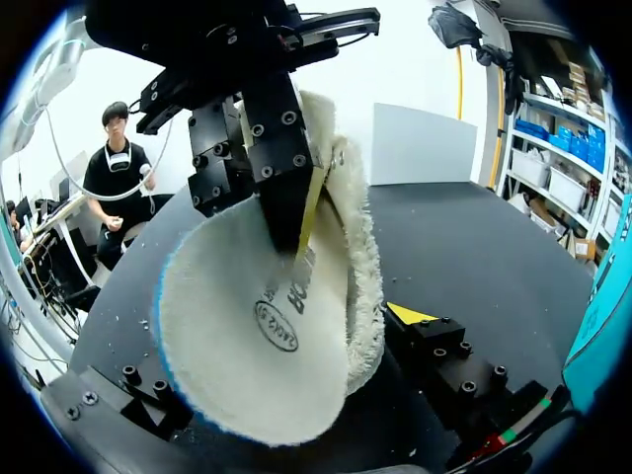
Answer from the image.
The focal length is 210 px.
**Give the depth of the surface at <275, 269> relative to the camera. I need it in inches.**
About 2.6 inches from the camera.

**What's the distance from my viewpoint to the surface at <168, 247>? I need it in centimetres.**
Approximately 20.0 centimetres.

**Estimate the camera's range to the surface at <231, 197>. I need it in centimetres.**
The surface at <231, 197> sits about 7.0 centimetres away.

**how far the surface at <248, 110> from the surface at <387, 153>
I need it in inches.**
They're about 12.0 inches apart.

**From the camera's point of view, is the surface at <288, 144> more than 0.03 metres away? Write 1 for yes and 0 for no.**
1

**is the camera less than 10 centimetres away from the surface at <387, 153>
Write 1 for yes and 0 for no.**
0

